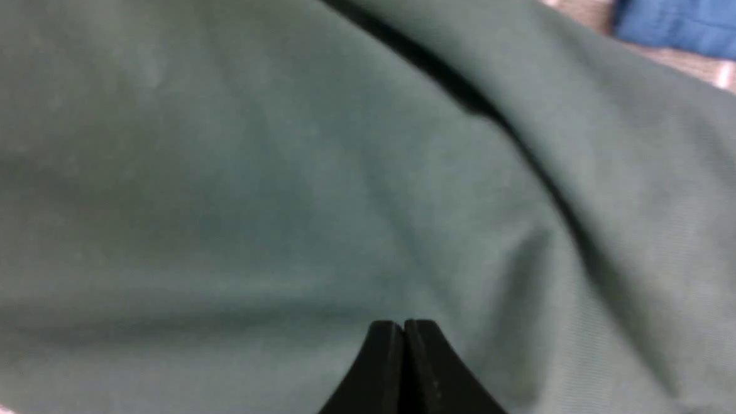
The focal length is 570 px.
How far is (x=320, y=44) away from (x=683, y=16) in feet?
0.327

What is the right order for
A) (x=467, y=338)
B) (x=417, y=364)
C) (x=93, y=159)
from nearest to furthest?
(x=417, y=364)
(x=467, y=338)
(x=93, y=159)

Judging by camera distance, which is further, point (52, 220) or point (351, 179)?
point (52, 220)

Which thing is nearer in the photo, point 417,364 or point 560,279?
point 417,364

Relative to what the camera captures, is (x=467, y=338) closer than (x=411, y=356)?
No

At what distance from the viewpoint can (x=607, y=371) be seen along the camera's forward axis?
160 millimetres

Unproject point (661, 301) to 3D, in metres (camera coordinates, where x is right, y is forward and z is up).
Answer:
(0.081, 0.155, -0.026)

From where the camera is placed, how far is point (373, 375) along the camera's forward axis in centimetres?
9.0

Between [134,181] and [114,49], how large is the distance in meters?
0.043

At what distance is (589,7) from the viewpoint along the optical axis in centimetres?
15.4

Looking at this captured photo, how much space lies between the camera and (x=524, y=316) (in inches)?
6.49

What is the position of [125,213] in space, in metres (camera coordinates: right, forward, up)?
(-0.081, 0.193, -0.002)

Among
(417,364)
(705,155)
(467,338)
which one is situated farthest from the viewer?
(467,338)

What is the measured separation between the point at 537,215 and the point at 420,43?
60 millimetres

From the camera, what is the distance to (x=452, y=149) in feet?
0.541

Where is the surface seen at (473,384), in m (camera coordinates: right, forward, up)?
(0.016, 0.088, -0.027)

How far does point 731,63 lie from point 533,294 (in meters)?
0.081

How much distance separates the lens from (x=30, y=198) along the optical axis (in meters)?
0.201

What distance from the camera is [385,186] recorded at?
0.171 m

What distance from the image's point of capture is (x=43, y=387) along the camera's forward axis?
0.682 ft

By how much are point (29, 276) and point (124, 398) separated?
55mm

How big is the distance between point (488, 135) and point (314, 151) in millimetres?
53

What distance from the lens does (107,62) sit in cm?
18.8
